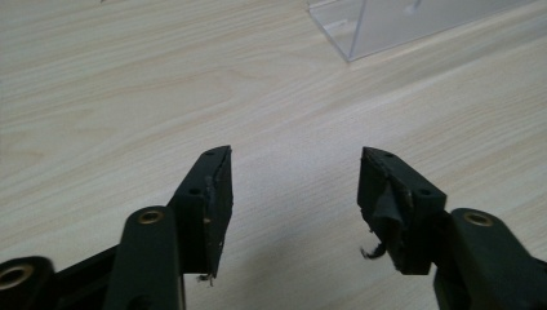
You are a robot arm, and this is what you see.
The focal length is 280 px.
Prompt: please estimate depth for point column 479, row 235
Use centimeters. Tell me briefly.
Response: In camera coordinates, point column 479, row 235 has a depth of 6.0 cm.

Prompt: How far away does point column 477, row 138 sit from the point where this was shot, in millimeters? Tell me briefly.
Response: The estimated depth of point column 477, row 138 from the camera is 158 mm.

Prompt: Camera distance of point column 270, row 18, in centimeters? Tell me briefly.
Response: Looking through the camera, point column 270, row 18 is about 21.5 cm away.

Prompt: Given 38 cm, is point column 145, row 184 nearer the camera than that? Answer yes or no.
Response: yes

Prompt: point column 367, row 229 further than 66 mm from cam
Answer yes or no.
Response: yes

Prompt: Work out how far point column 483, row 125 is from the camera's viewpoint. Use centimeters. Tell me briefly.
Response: Point column 483, row 125 appears at a camera distance of 16.2 cm.

